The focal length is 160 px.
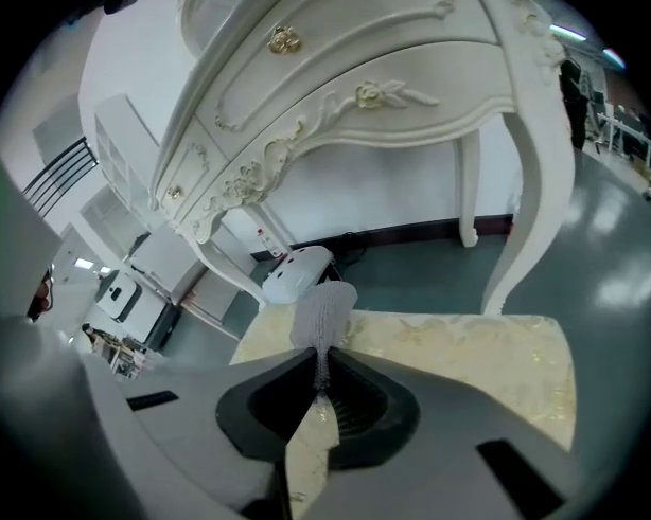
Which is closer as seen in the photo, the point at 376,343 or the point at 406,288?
the point at 376,343

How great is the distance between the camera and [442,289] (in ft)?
1.619

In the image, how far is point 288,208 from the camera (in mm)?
826

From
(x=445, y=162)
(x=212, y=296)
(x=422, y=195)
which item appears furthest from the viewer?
(x=212, y=296)

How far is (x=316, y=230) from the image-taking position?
0.881 metres

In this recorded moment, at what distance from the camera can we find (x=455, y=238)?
590mm

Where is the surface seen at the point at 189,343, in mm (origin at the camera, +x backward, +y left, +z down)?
(-1060, 1221, 737)

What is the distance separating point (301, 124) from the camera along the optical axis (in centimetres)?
15.5

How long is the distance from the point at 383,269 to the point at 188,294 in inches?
34.21

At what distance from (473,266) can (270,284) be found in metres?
0.785

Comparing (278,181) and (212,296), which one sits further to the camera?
(212,296)

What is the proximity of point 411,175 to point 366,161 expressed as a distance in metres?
0.178

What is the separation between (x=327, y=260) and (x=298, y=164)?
0.432 meters

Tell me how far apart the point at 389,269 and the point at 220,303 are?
113.2cm

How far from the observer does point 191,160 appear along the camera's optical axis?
0.786 ft

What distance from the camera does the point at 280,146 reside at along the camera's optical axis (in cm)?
18.5

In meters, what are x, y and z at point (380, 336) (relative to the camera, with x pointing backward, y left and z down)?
(-0.112, -0.042, 0.059)

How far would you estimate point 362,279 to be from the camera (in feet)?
2.304

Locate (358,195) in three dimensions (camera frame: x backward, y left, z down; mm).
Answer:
(-655, -143, -278)

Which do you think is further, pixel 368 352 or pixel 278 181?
pixel 278 181

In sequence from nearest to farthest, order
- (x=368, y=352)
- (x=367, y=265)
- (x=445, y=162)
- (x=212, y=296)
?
(x=368, y=352) < (x=445, y=162) < (x=367, y=265) < (x=212, y=296)

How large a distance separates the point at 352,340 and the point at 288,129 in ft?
0.789

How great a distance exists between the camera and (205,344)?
943 mm
